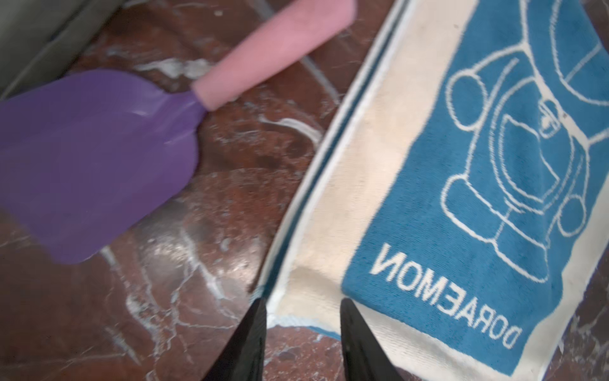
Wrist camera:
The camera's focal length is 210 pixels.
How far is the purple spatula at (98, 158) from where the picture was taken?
about 10.9cm
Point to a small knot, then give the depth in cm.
I can't tell, because I don't see any small knot.
